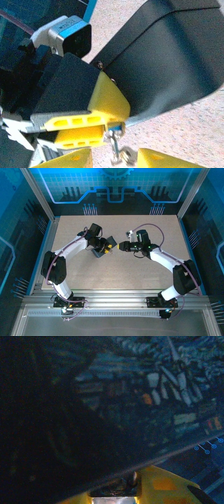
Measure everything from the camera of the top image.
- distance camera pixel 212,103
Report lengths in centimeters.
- 22.4 cm
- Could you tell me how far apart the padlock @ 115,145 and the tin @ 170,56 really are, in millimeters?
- 83 mm
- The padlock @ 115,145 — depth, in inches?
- 5.8 in
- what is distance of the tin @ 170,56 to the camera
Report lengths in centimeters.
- 11.6 cm
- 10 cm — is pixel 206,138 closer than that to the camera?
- no
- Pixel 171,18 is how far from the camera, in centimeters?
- 11.6 cm
